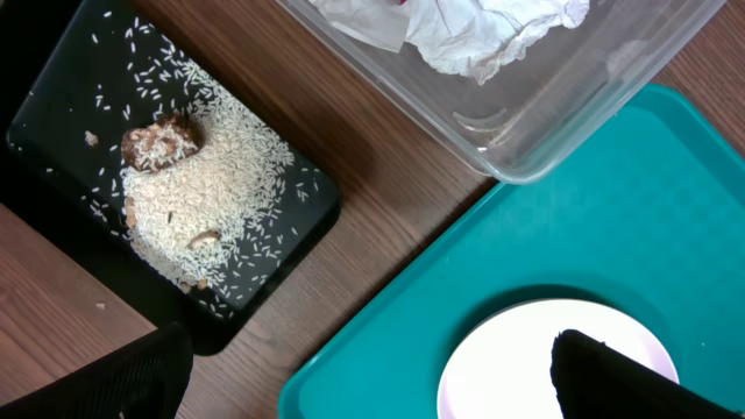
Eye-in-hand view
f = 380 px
axial distance tip to the small brown food scrap @ column 158, row 144 - 0.206 m
side shift to align with the small brown food scrap @ column 158, row 144 - left by 0.162 m
wrist-cam gripper alignment to the black tray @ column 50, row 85 - left by 0.266 m, then up by 0.029 m
the black tray distance along gripper axis - 0.251 m
